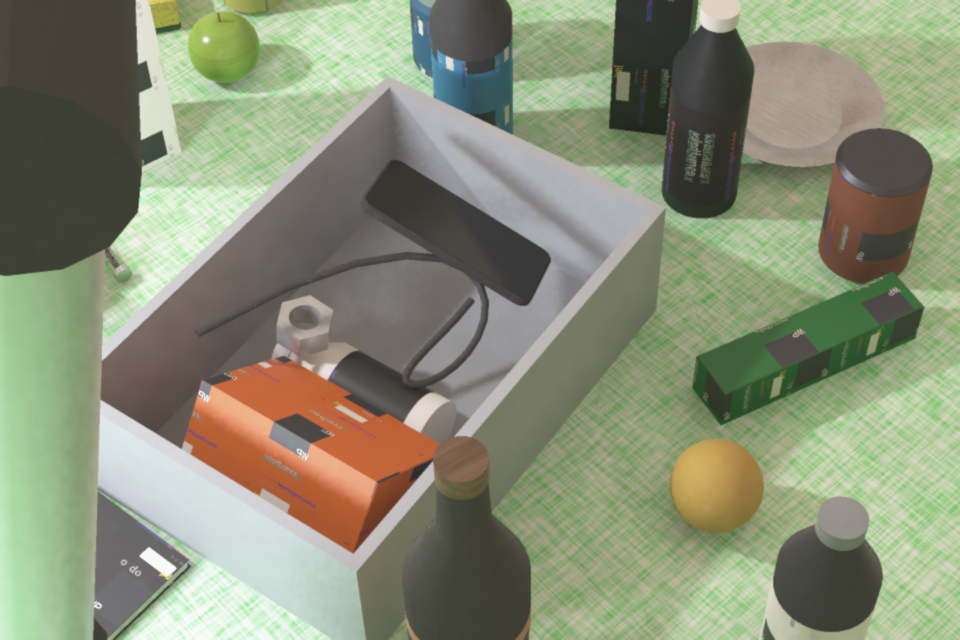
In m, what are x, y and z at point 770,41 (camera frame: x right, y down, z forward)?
(0.267, -0.256, 1.558)

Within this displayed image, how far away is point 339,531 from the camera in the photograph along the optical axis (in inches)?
44.88

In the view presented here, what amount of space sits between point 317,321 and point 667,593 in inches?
12.90

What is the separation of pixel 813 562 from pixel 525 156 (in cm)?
43.1

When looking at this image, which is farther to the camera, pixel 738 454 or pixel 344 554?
pixel 738 454

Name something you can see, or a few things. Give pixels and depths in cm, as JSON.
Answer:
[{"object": "phone", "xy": [456, 232], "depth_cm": 127.8}, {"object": "bottle", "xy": [825, 578], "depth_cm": 101.5}]

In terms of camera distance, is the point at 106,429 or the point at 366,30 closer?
the point at 106,429

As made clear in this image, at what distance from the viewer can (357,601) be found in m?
1.099

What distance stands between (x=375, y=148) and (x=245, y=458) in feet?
1.062

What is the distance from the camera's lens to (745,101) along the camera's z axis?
1.331 meters

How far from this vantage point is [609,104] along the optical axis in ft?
4.948

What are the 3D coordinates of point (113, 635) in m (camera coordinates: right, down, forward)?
(-0.254, 0.219, 1.174)

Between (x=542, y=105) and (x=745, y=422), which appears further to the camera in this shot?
(x=542, y=105)

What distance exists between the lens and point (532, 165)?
1310 millimetres

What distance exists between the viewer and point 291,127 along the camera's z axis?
1.497 meters

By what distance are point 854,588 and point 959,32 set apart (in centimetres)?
72.4

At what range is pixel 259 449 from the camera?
3.811ft

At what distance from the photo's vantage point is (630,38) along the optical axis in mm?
1404
